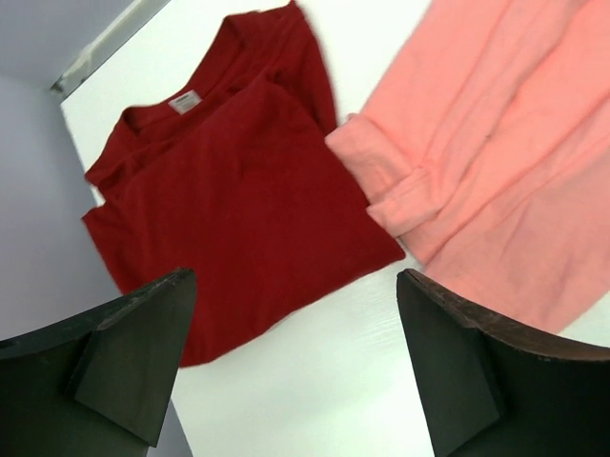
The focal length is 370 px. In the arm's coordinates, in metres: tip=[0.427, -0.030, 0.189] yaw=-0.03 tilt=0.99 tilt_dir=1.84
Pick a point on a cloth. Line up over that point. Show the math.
Cloth: pixel (230, 189)
Going straight down, the gripper lands at: (378, 260)
Gap right in the image ≈ -0.134 m
Gap up in the image ≈ 0.062 m
Image right, in the arm's axes = (cos(yaw), sin(yaw)) = (cos(-0.03), sin(-0.03)) = (1.000, -0.030)
Image up, in the arm's axes = (-sin(yaw), cos(yaw)) = (0.030, 1.000)
Move = gap right · image right + gap up · image up = -0.134 · (1.000, -0.030) + 0.062 · (0.030, 1.000) = (-0.132, 0.066) m
New position = tip + move = (0.427, -0.030) + (-0.132, 0.066) = (0.295, 0.036) m
Length of the move = √((-0.132)² + 0.066²) = 0.148 m
Lined up already (within 0.02 m)? 0.148 ≥ 0.02, so no
